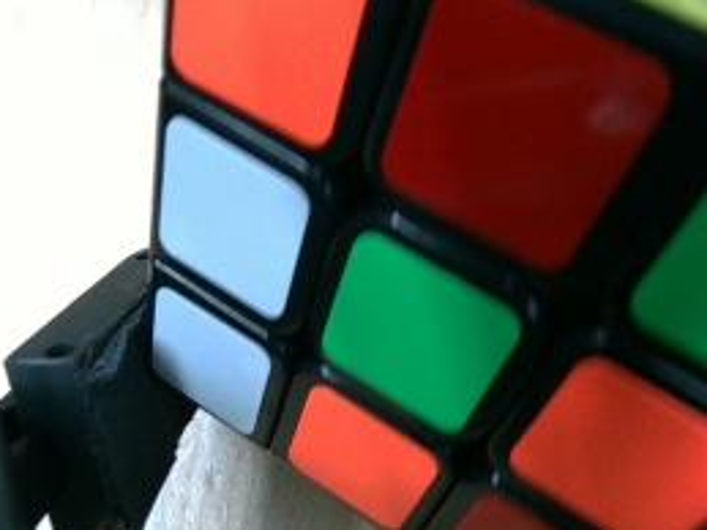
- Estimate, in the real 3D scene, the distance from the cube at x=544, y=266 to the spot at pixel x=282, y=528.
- 0.078 metres
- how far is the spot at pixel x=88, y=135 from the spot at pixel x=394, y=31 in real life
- 0.104 metres
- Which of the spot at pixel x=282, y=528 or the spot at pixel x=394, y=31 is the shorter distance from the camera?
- The spot at pixel x=394, y=31
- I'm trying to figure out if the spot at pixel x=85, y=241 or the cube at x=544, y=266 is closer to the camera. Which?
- The cube at x=544, y=266
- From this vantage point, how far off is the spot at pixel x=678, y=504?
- 0.040 metres
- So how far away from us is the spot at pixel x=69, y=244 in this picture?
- 0.118 metres
